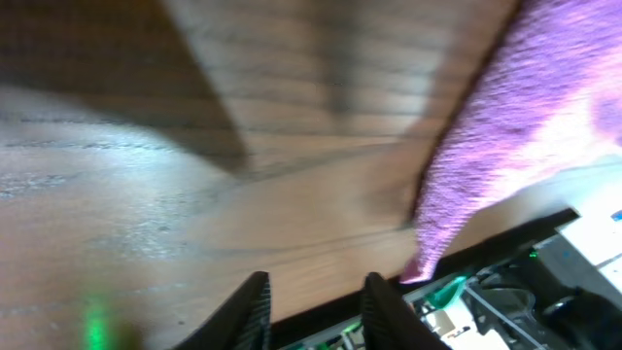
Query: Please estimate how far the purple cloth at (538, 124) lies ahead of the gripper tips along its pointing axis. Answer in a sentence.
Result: Only counting the approach direction, the purple cloth at (538, 124) is forward of the fingertip plane by 41 mm.
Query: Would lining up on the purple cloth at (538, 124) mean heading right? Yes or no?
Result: yes
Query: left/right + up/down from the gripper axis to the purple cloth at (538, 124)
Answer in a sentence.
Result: In gripper coordinates, pointing the fingers straight at the purple cloth at (538, 124) calls for a shift of 84 mm to the right and 38 mm up.
